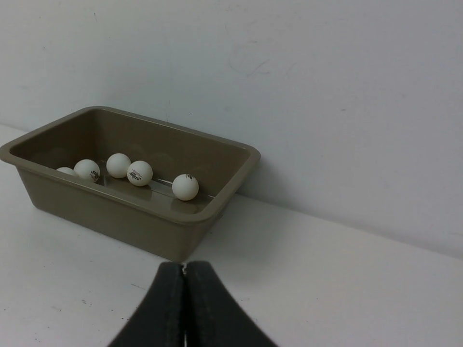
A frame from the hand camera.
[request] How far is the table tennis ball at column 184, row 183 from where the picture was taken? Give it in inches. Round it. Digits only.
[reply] 26
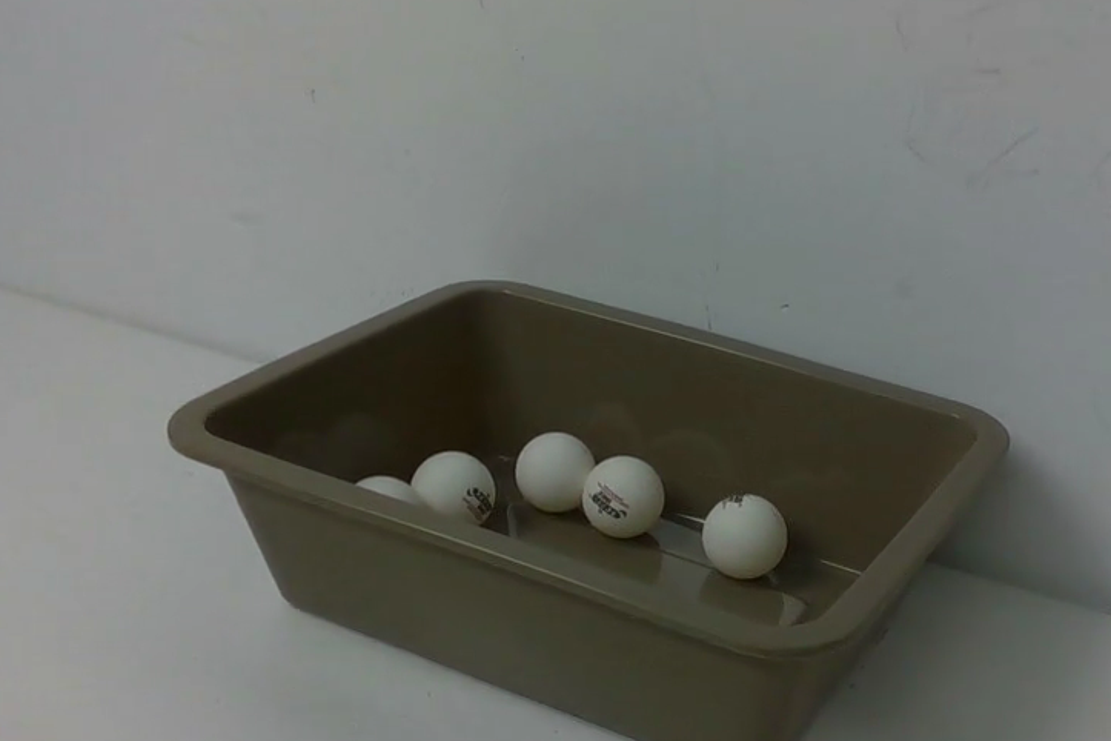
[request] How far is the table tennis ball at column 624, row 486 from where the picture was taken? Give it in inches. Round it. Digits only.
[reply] 26
